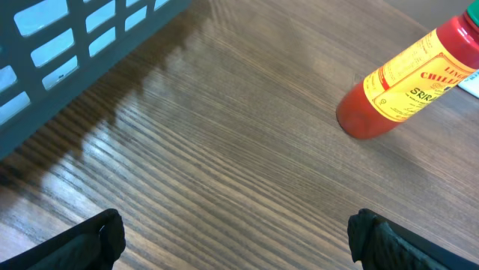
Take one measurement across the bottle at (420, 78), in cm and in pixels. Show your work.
True size ≈ 5.2 cm
Endpoints: (402, 52), (435, 100)
Size in the image = sqrt((435 - 402)^2 + (100 - 52)^2) = 58 px
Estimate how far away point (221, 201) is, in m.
0.199
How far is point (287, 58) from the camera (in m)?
0.312
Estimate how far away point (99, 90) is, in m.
0.209
